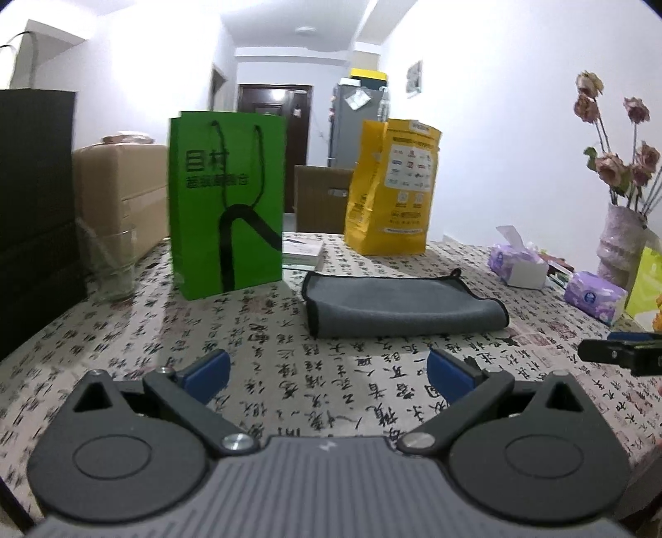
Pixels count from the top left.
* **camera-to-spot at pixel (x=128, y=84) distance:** 1.867 m
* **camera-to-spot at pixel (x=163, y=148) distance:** 0.575 m
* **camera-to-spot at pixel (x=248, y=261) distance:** 0.478 m
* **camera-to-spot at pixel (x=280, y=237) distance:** 0.504 m
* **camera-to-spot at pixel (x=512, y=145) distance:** 1.100 m
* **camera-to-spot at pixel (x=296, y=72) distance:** 4.116 m
